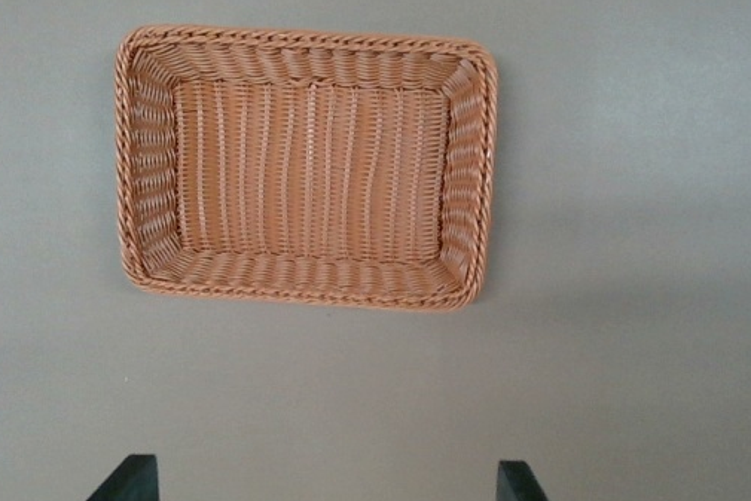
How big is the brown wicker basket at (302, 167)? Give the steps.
Real size ≈ 34.7 cm
Edge pixels: (118, 158), (490, 176)
Size in pixels = sqrt((490 - 118)^2 + (176 - 158)^2) = 372 px
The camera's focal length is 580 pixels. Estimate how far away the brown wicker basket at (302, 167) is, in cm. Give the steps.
Depth = focal length * real size / size in pixels = 580 * 34.7 / 372 = 54.1 cm
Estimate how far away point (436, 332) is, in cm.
61.4
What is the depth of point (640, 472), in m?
0.63
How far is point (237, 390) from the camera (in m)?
0.63
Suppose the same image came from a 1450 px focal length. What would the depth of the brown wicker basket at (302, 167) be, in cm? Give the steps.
Depth = focal length * real size / size in pixels = 1450 * 34.7 / 372 = 135.3 cm
